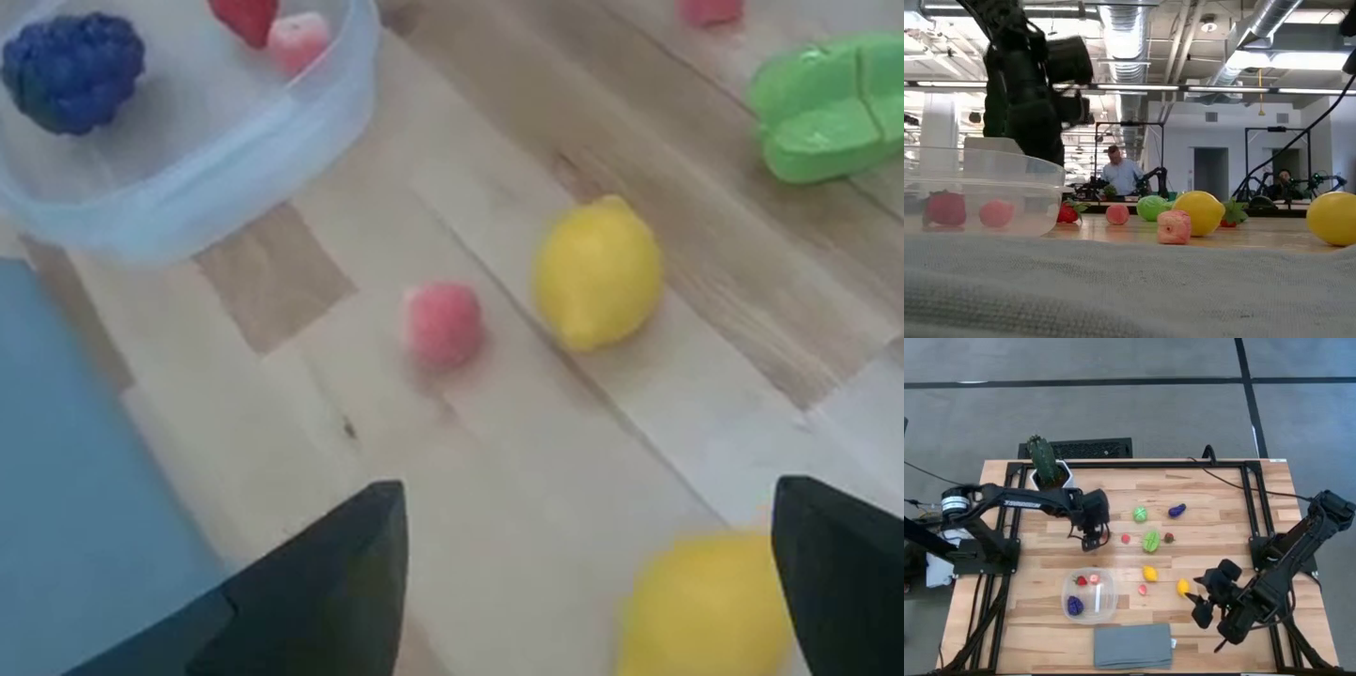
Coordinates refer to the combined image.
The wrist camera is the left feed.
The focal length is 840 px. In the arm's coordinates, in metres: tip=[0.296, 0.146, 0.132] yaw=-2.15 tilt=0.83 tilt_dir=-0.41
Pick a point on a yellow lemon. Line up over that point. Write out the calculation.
Yellow lemon: pixel (708, 626)
Where the gripper would land: (637, 638)
Gap right in the picture ≈ 0.018 m
Gap up in the picture ≈ 0.002 m
Picture right, in the arm's axes = (cos(yaw), sin(yaw)) = (cos(-2.15), sin(-2.15)) = (-0.547, -0.837)
Picture up, in the arm's axes = (-sin(yaw), cos(yaw)) = (0.837, -0.547)
Move = gap right × picture right + gap up × picture up = 0.018 × (-0.547, -0.837) + 0.002 × (0.837, -0.547) = (-0.008, -0.016) m
New position = tip + move = (0.296, 0.146) + (-0.008, -0.016) = (0.288, 0.130) m
Length of the move = √((-0.008)² + (-0.016)²) = 0.018 m
Already lined up (within 0.02 m)? 0.018 < 0.02, so yes
